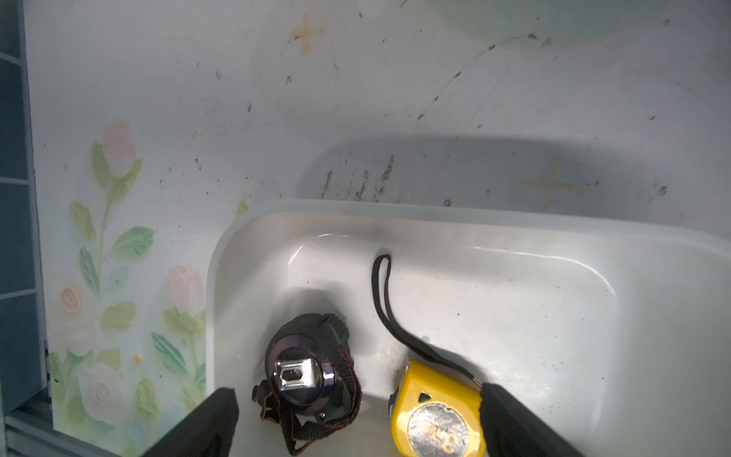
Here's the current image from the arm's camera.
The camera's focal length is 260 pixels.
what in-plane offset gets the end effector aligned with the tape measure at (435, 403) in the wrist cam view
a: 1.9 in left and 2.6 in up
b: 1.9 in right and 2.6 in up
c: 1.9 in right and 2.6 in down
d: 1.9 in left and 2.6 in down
c

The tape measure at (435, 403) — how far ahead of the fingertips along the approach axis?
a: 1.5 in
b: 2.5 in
a

